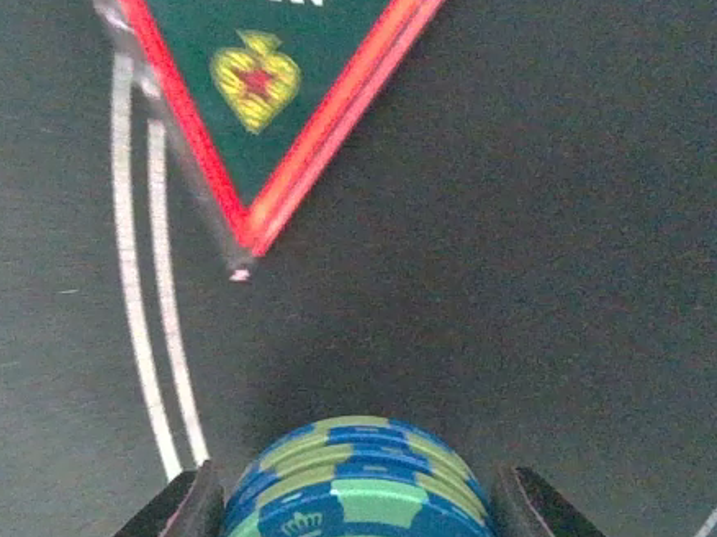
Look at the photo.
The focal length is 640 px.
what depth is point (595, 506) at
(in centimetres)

Estimated at 11.9 centimetres.

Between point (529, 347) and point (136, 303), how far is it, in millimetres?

Best guess: 68 millimetres.

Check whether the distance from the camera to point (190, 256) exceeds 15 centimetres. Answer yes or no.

no

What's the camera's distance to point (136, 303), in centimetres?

Estimated at 10.6 centimetres.

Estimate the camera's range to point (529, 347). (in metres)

Roughly 0.113 metres.

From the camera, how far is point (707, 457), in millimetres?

Maybe 119 millimetres.

